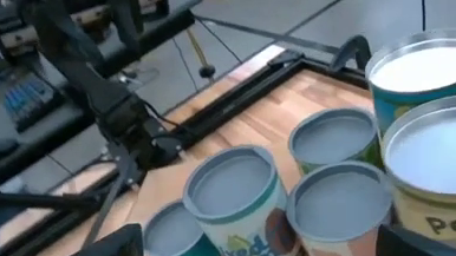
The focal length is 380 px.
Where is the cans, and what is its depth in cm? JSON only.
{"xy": [233, 217], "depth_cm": 23.0}
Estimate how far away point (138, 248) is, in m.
0.10
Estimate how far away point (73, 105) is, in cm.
103.6
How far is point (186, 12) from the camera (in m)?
1.03
